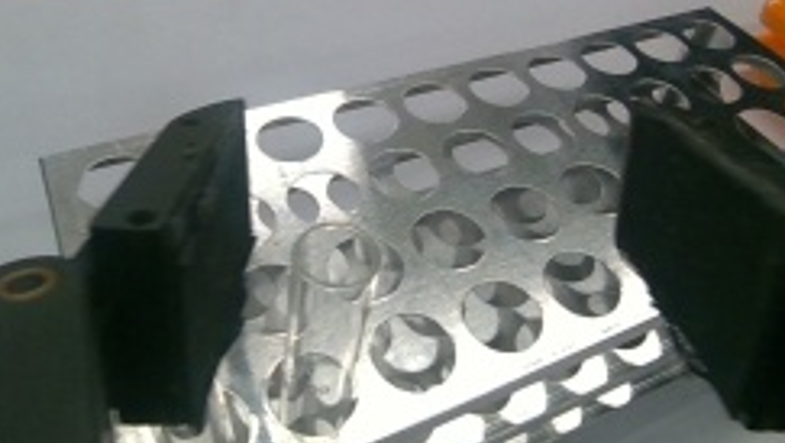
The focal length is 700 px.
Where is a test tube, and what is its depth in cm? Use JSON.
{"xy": [337, 253], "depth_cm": 16.6}
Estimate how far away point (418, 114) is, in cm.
21.6
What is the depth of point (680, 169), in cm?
9.1
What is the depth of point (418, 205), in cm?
18.0
